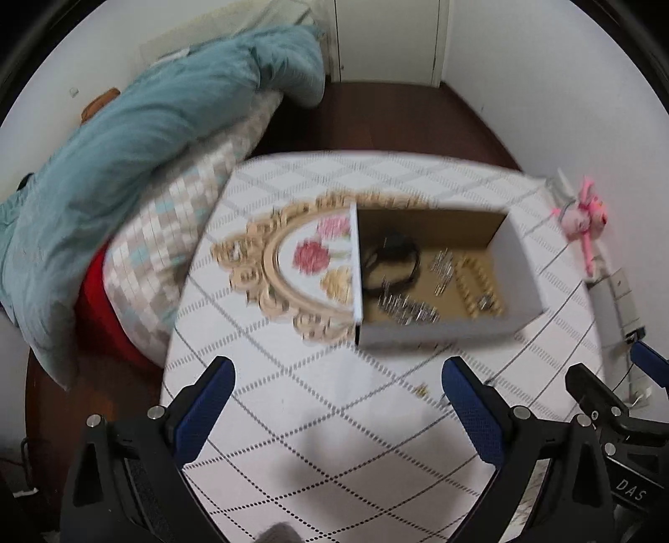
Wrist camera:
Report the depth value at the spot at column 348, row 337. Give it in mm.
249 millimetres
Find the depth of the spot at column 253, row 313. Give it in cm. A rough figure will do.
27 centimetres
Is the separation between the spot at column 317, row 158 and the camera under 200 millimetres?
no
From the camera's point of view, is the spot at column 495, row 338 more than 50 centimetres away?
no
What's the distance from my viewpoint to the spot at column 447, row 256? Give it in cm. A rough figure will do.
28 centimetres
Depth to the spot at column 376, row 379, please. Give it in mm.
228 millimetres
